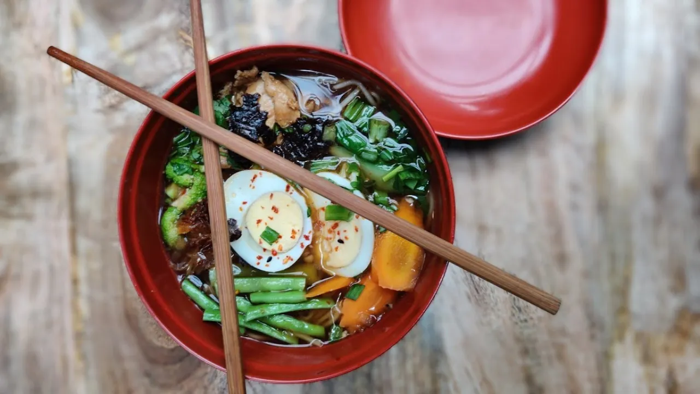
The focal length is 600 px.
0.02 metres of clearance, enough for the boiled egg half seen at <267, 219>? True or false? false
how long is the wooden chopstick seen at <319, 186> ~0.223 metres
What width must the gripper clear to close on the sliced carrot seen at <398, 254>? ~0.023 metres
